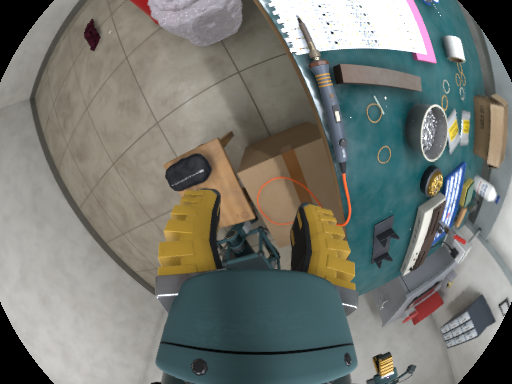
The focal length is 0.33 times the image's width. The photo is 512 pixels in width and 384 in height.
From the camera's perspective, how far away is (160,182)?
1.105 metres

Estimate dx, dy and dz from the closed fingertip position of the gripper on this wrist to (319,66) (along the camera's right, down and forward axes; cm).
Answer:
(7.8, -17.9, 4.2)

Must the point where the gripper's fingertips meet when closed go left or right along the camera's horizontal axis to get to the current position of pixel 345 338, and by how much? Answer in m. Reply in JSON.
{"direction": "right", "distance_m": 0.023}

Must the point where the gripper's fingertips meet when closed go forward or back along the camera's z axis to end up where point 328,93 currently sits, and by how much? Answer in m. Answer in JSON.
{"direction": "forward", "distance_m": 0.062}

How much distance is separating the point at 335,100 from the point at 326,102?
0.043 ft

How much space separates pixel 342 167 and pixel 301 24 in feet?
0.720

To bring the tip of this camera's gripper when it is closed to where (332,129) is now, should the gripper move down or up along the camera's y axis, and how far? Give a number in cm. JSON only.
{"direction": "up", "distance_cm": 10.8}

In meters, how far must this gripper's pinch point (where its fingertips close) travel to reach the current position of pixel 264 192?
0.537

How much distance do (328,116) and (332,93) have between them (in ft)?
0.110

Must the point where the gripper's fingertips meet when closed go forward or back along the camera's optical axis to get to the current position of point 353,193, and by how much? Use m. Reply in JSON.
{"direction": "forward", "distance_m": 0.157}

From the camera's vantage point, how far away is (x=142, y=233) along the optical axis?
137.8 cm

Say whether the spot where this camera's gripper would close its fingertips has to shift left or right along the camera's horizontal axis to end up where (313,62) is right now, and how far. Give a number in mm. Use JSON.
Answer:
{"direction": "right", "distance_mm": 71}

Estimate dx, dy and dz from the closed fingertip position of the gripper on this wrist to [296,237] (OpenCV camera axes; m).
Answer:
(0.026, 0.010, -0.006)

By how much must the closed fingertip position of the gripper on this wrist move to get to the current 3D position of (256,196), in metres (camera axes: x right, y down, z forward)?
(0.001, -0.003, 0.545)

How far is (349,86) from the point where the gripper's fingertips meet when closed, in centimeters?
23.5

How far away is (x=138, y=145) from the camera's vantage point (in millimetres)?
964

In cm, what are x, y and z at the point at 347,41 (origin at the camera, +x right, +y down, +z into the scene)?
(13.3, -21.9, 14.7)

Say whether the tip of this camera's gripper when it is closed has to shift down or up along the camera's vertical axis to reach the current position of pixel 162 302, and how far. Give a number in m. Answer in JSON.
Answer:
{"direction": "down", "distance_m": 0.017}

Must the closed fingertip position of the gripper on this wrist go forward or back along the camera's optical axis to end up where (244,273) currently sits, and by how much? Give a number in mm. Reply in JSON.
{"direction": "back", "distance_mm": 75}

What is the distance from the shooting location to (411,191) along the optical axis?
0.880ft
